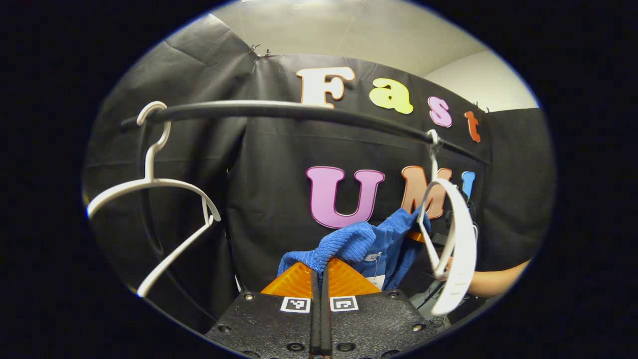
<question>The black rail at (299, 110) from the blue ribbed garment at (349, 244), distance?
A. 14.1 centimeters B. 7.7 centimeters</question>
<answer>A.</answer>
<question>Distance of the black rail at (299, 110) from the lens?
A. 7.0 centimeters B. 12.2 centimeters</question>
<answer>B.</answer>
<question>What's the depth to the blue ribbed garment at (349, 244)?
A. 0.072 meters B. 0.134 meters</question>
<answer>B.</answer>
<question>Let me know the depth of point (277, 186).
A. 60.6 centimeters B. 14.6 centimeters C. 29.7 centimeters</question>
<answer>A.</answer>
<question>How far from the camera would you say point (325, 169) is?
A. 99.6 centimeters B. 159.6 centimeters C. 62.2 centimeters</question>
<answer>C.</answer>
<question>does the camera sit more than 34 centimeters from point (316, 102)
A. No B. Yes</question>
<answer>B.</answer>
